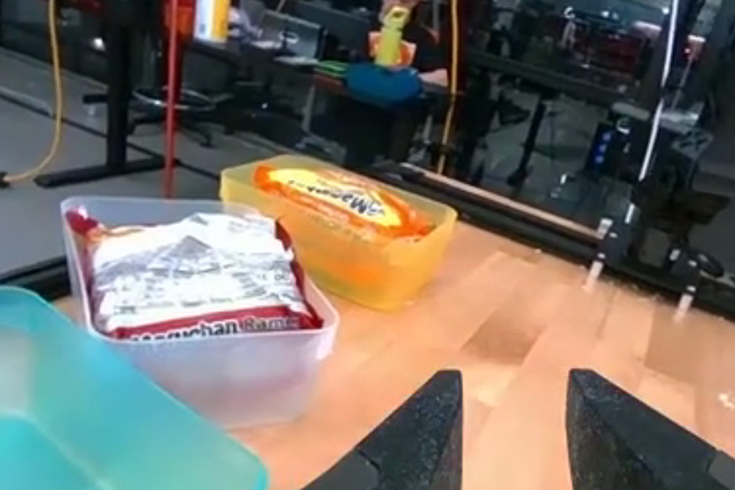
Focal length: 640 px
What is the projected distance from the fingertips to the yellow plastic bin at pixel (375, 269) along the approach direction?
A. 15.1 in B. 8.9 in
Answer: A.
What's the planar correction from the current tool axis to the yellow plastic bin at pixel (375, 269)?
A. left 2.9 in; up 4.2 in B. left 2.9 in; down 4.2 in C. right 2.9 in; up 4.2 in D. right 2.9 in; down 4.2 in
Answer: B.
